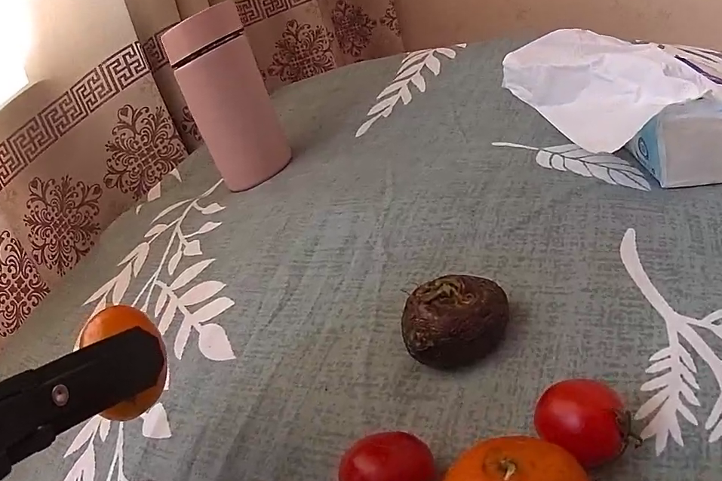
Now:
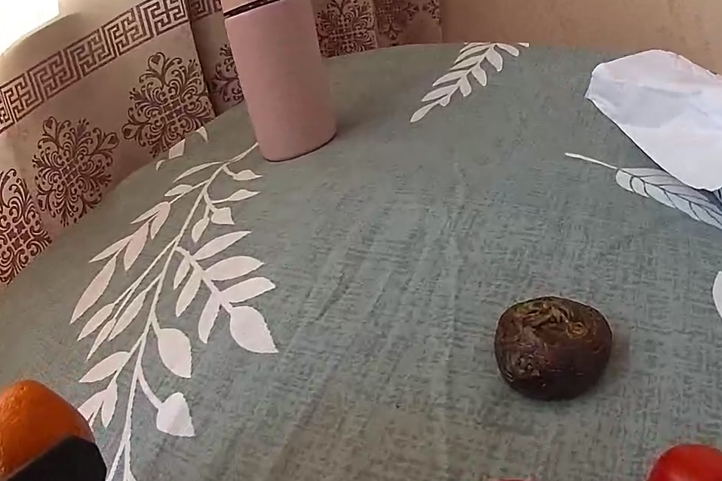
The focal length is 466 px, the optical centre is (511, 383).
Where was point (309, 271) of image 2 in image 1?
[261, 285]
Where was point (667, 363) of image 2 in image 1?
[567, 321]
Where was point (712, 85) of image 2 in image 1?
[618, 52]
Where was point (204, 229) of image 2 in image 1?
[178, 262]
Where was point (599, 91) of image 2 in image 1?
[512, 79]
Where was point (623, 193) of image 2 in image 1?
[541, 171]
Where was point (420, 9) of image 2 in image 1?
[378, 23]
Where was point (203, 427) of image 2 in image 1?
[177, 429]
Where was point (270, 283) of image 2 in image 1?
[230, 301]
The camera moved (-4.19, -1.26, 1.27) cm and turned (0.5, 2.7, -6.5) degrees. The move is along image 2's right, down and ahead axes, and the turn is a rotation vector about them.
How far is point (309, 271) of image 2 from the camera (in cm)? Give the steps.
Match in image 1: (261, 285)
Lens distortion: too large to triangulate
Depth by eye ≈ 20.1 cm
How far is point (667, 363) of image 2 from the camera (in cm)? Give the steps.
Match in image 1: (567, 321)
Lens distortion: small
With the camera's turn undone = (567, 321) rotated by (-0.5, -2.7, 6.5) degrees = (551, 331)
Disparity in x = 551 − 667 = -116 px
Pixels from centre = 551 − 511 = 40 px
Depth = (focal length × move right − pixels from centre × move ahead) / disparity = (466 × (-4.19) − 40 × 1.27) / (-116) = (-1952.54 − 50.8) / (-116) = -2003.34 / (-116) = 17.3 cm
